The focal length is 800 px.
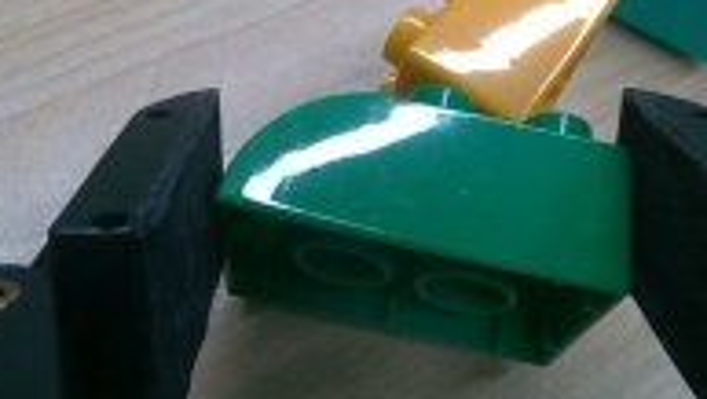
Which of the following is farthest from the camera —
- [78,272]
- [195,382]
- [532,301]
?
[195,382]

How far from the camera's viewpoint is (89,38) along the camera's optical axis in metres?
0.138

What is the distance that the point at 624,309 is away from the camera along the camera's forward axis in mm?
130

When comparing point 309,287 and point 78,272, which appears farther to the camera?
point 309,287

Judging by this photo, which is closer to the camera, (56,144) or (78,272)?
(78,272)

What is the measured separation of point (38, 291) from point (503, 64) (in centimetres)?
6.0

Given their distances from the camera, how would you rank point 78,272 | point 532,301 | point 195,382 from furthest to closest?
point 195,382, point 532,301, point 78,272

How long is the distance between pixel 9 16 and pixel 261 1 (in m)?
0.045

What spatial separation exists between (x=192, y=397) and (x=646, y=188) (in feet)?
0.222

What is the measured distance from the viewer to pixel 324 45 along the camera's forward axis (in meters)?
0.144

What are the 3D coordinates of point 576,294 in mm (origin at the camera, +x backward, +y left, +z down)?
(-86, -23, 10)

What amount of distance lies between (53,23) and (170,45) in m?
0.021

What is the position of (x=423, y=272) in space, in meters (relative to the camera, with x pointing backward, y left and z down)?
(-0.083, -0.007, 0.007)

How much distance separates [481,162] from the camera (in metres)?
0.082

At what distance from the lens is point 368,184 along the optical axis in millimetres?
79

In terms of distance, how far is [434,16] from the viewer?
104mm

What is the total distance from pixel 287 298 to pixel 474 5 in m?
0.047

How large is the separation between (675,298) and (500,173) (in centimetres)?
2.3

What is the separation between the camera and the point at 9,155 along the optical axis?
0.127 m

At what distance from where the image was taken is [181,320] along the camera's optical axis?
0.257 ft

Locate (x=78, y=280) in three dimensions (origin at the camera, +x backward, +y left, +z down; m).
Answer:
(-0.069, 0.024, 0.007)

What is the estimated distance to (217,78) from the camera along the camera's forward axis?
138 millimetres

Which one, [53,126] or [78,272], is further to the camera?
[53,126]
